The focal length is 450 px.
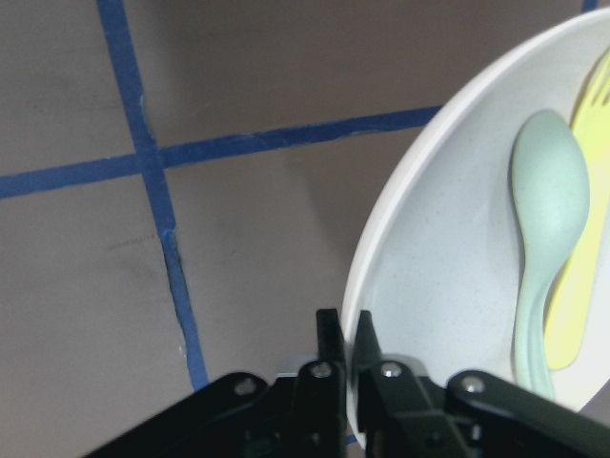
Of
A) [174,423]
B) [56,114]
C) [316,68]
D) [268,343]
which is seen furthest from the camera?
[268,343]

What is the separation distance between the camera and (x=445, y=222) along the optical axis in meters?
0.162

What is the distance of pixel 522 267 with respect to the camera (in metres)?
0.190

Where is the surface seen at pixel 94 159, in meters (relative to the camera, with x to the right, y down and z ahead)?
(-0.098, -0.030, 0.200)

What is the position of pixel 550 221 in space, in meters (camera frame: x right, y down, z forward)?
(0.092, -0.002, 0.172)

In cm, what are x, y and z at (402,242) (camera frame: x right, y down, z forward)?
(3.2, 0.5, 15.6)

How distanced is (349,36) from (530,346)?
0.165 metres

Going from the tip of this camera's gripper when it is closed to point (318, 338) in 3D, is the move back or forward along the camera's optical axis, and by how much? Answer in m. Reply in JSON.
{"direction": "back", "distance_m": 0.026}

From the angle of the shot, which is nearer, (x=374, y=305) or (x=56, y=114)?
(x=374, y=305)

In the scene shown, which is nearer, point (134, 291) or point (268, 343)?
point (134, 291)

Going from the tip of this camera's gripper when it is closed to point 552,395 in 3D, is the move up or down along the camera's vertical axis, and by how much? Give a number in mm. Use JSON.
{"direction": "down", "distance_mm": 43}

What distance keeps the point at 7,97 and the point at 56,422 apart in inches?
7.06

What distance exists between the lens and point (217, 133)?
21.1cm

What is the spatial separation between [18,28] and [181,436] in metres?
0.169

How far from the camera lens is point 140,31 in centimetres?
18.4

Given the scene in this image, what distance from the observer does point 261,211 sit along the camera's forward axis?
0.235 m

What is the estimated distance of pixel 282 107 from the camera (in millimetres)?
216

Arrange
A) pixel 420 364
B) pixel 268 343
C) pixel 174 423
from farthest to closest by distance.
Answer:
pixel 268 343, pixel 420 364, pixel 174 423

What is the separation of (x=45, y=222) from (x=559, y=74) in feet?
0.719

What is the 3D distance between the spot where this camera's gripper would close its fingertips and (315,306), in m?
0.114

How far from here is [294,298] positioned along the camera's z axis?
265 mm

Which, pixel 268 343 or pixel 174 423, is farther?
pixel 268 343

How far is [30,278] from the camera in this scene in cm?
21.3

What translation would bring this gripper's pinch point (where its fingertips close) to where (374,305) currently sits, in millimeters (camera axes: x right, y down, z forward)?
(11, -10, 2)

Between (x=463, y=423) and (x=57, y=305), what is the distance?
0.667 ft

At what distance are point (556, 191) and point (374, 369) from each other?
0.343ft

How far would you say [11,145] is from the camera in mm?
188
